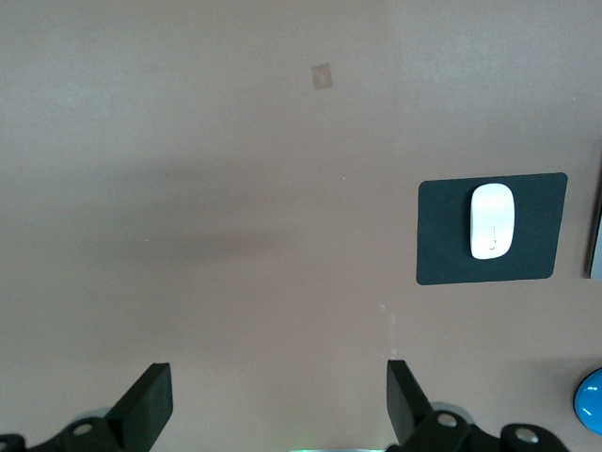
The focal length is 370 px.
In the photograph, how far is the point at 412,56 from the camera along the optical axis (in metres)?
0.458

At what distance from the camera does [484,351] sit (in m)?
0.593

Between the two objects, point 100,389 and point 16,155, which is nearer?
point 16,155

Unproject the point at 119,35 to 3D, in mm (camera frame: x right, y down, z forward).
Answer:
(-233, -247, 458)

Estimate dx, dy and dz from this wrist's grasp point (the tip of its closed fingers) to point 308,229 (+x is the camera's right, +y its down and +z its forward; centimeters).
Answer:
(1.6, -6.3, 37.0)

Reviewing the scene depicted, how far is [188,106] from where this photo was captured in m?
0.483

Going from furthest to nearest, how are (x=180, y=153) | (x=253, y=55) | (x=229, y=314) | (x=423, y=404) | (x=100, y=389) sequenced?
1. (x=100, y=389)
2. (x=229, y=314)
3. (x=180, y=153)
4. (x=253, y=55)
5. (x=423, y=404)

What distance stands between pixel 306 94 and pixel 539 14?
0.979 ft

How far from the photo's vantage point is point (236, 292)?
56.9 cm

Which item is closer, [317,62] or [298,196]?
[317,62]

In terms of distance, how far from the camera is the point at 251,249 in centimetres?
54.6

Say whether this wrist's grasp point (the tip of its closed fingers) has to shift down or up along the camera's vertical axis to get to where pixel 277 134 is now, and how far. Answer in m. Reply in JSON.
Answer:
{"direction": "up", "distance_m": 0.192}

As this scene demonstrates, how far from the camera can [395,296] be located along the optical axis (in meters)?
0.565

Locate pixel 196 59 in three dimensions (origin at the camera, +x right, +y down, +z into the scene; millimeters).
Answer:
(-138, -219, 465)

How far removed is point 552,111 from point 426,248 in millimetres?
242

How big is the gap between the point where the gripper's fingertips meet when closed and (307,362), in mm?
470

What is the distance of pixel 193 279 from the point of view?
56.3 cm

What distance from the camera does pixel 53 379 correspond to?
2.070ft

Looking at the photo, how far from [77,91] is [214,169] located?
204mm

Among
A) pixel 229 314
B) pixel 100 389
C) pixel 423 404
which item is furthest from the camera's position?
pixel 100 389

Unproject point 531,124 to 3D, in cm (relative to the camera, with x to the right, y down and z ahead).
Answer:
(30.3, -14.0, 48.1)

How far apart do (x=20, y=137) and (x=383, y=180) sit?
1.665ft

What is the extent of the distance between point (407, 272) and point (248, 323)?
26.3 centimetres

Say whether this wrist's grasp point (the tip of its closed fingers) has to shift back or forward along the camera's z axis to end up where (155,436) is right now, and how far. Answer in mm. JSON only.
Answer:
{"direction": "back", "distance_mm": 32}

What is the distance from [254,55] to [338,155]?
0.168 metres

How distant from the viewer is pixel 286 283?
0.563m
